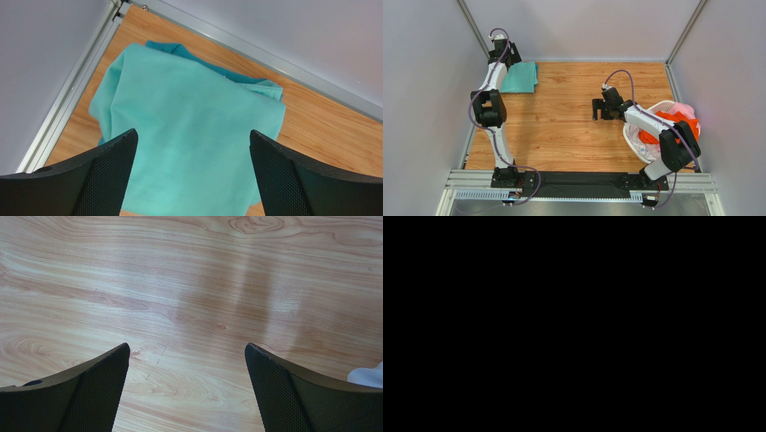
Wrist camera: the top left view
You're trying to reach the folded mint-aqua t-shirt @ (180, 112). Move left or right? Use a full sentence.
The side of the gripper that the folded mint-aqua t-shirt @ (180, 112) is on is the left.
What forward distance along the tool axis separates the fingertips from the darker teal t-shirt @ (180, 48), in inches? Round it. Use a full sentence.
The along-axis distance from the fingertips to the darker teal t-shirt @ (180, 48) works out to 8 inches.
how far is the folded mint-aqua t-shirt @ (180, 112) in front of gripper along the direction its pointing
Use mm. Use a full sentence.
Measured along the approach axis, the fingertips are short of the folded mint-aqua t-shirt @ (180, 112) by 81 millimeters.
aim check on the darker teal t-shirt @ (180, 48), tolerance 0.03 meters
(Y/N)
N
